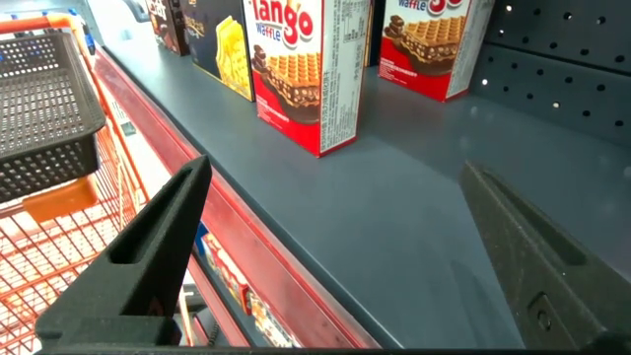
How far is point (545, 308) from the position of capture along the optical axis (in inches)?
3.12

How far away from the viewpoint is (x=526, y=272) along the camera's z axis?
8.6 cm

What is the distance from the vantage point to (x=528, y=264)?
0.279 ft

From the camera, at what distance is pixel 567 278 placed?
0.074 m

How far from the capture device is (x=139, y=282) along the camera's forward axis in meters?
0.070

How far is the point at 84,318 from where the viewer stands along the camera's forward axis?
63mm

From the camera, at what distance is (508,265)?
0.095 metres

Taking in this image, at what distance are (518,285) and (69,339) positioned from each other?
107 mm

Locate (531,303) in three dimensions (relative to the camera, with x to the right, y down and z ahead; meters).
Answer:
(0.057, 0.033, 0.085)

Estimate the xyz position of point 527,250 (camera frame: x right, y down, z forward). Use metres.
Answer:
(0.057, 0.020, 0.085)

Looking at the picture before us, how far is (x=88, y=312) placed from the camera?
0.210 feet

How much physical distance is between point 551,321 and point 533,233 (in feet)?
0.073

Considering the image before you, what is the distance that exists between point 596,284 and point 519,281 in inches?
0.77

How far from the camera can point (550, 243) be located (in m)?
0.087

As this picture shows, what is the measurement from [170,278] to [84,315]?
2.4 cm

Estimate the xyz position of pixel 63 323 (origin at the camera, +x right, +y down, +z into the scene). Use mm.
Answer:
(-48, 28, 62)
